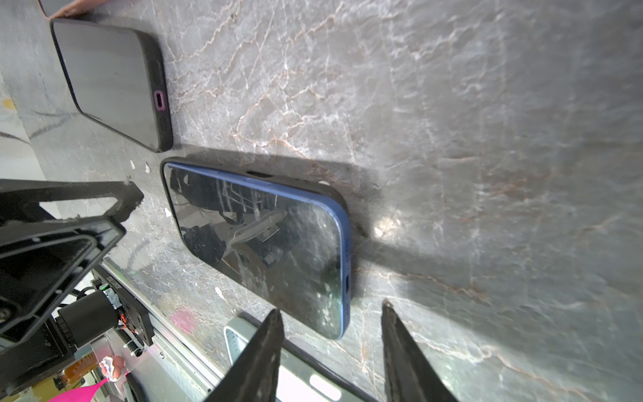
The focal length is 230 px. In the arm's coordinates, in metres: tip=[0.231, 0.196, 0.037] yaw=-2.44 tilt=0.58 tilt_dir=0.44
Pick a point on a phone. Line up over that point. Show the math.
Phone: at (265, 244)
Where the gripper would land: (341, 303)
Offset right in the image ≈ -0.046 m
Offset up in the image ≈ 0.015 m
Image right, in the arm's axes = (cos(yaw), sin(yaw)) = (cos(-2.44), sin(-2.44)) = (-0.764, -0.645)
Image up, in the arm's axes = (-sin(yaw), cos(yaw)) = (0.645, -0.764)
Move = offset right × image right + offset up × image up = -0.046 × (-0.764, -0.645) + 0.015 × (0.645, -0.764) = (0.045, 0.018) m
Target = tip + move = (0.231, 0.196) + (0.045, 0.018) = (0.276, 0.214) m
Distance to move = √(0.045² + 0.018²) = 0.048 m
Lined up before moving (within 0.02 m)? 0.048 ≥ 0.02, so no
